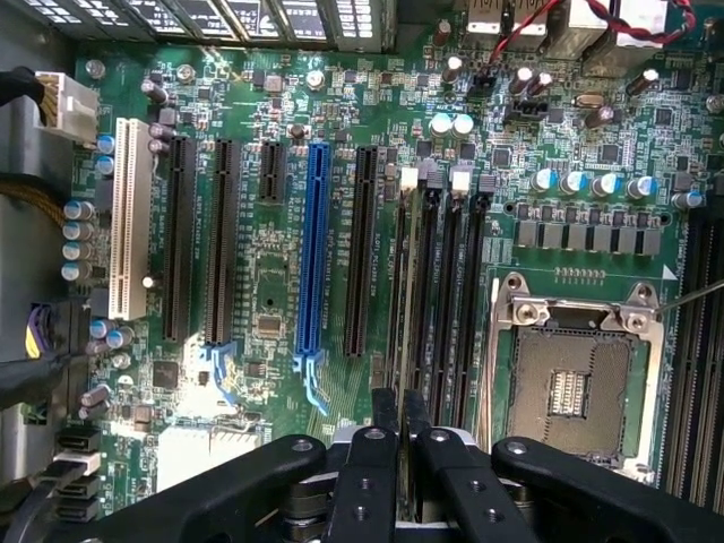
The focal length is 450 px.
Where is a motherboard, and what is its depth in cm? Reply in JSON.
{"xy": [325, 229], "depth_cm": 19.3}
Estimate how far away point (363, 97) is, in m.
0.193
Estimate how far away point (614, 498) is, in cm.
8.2
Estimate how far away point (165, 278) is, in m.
0.191
